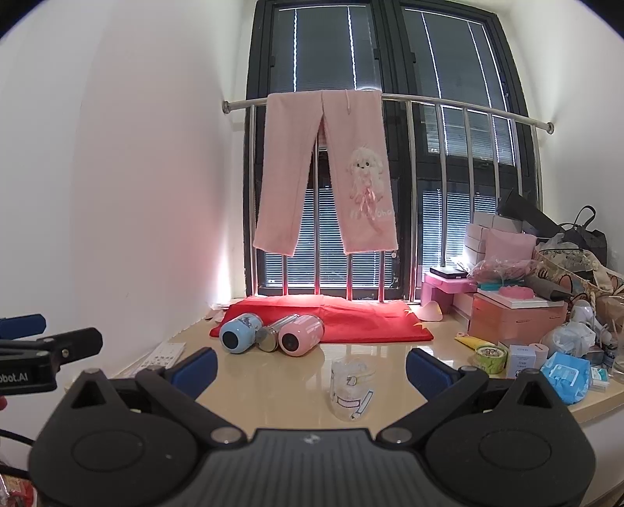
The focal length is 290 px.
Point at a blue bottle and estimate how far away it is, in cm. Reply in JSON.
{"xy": [237, 335], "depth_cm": 66.9}
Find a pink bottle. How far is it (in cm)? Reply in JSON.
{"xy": [300, 335], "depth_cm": 65.4}
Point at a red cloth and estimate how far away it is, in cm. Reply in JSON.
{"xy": [350, 321], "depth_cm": 89.1}
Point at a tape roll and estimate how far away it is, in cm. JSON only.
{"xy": [490, 358], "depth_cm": 52.2}
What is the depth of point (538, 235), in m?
0.818
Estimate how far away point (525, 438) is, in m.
0.046
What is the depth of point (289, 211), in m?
1.048
